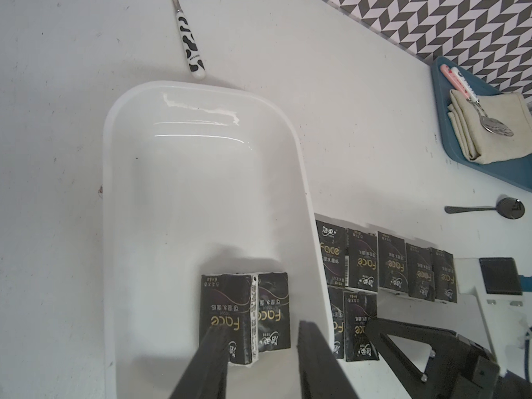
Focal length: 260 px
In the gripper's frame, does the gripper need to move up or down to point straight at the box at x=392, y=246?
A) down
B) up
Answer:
A)
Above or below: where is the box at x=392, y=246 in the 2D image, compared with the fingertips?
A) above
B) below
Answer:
A)
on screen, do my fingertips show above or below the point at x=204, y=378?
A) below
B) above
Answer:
B)
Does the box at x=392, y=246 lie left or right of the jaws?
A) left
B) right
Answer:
B)
